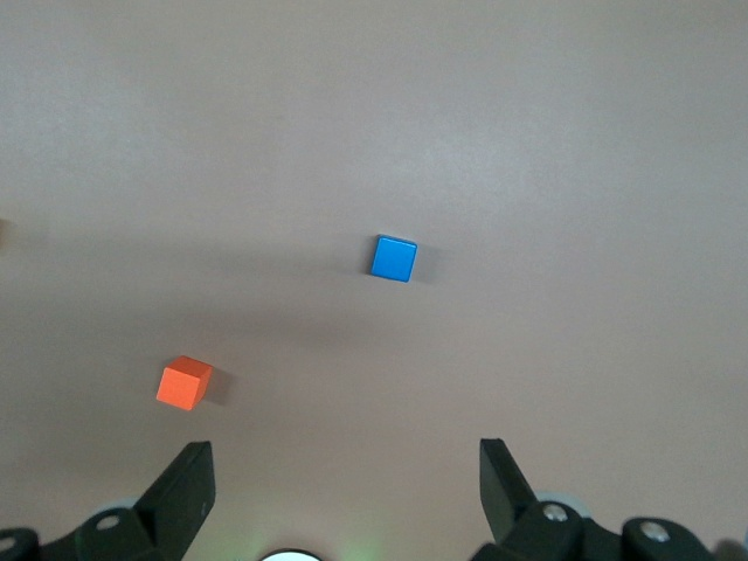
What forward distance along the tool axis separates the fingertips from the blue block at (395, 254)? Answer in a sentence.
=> The forward distance from the fingertips along the gripper's axis to the blue block at (395, 254) is 42 cm.
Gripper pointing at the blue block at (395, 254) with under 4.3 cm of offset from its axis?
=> No
